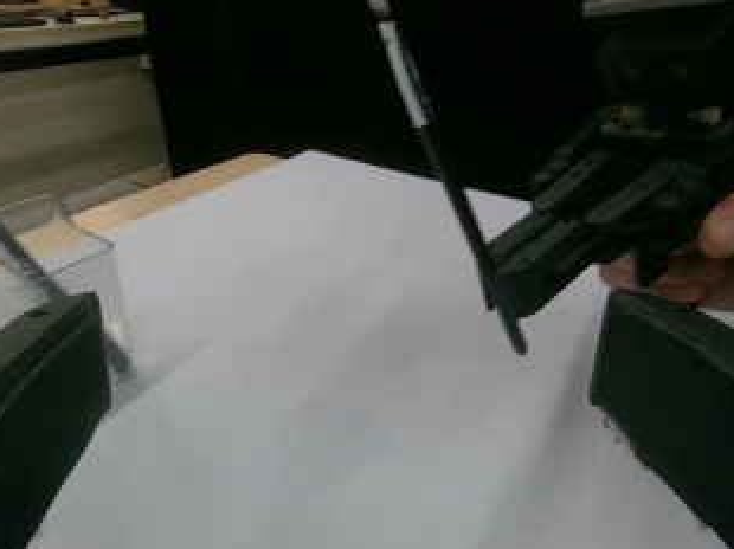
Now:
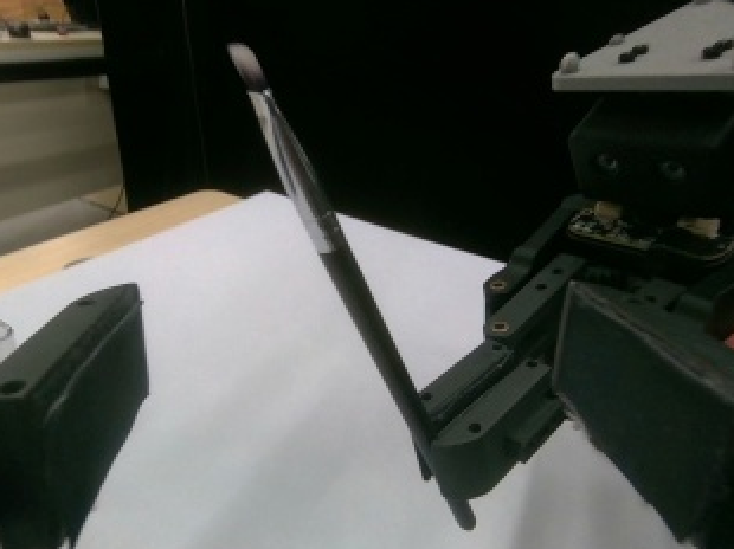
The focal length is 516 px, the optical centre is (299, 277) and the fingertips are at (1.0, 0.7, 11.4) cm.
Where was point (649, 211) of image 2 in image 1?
[665, 109]
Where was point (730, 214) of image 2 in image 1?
[730, 103]
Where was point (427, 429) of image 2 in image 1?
[490, 266]
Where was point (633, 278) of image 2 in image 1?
[648, 162]
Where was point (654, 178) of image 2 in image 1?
[665, 79]
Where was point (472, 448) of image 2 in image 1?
[522, 278]
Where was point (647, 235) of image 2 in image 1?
[662, 127]
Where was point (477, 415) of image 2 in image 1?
[526, 254]
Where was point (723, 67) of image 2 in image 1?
out of view
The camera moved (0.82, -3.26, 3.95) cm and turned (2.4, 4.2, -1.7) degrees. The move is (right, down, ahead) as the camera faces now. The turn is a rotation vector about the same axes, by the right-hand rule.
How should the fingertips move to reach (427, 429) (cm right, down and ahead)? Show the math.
Match in image 1: (490, 266)
Lens distortion: small
With the camera's turn undone = (490, 266) rotated by (-2.4, -4.2, 1.7) degrees = (448, 293)
Disparity in y = 293 − 429 = -136 px
Pixels from centre = 293 − 277 = 16 px
Depth = (focal length × move down − pixels from centre × move ahead) ÷ disparity = (516 × (-3.26) − 16 × 3.95) ÷ (-136) = (-1682.16 − 63.2) ÷ (-136) = -1745.36 ÷ (-136) = 12.8 cm
Right of the camera = (x − centre x) × depth ÷ focal length = (427 − 299) × 12.8 ÷ 516 = 3.2 cm
Down from the camera = (y − centre y) × depth ÷ focal length = (429 − 277) × 12.8 ÷ 516 = 3.8 cm
From the fingertips = (right, down, depth) − fingertips = (3.2, 3.8, 12.8) − (1.0, 0.7, 11.4) = (2.2, 3.1, 1.4) cm
Would the fingertips close on that exact spot? no
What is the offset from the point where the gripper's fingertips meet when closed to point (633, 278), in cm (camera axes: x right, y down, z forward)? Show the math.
Match in image 1: (648, 162)
Lens distortion: small
With the camera's turn undone = (648, 162) rotated by (-2.4, -4.2, 1.7) degrees = (596, 198)
Disparity in y = 198 − 278 = -80 px
Pixels from centre = 198 − 277 = -79 px
Depth = (focal length × move down − pixels from centre × move ahead) ÷ disparity = (516 × (-3.26) − (-79) × 3.95) ÷ (-80) = (-1682.16 − (-312.05)) ÷ (-80) = -1370.11 ÷ (-80) = 17.1 cm
Right of the camera = (x − centre x) × depth ÷ focal length = (633 − 299) × 17.1 ÷ 516 = 11.1 cm
Down from the camera = (y − centre y) × depth ÷ focal length = (278 − 277) × 17.1 ÷ 516 = 0.0 cm
From the fingertips = (right, down, depth) − fingertips = (11.1, 0.0, 17.1) − (1.0, 0.7, 11.4) = (10.1, -0.7, 5.7) cm
Would the fingertips close on that exact spot? no
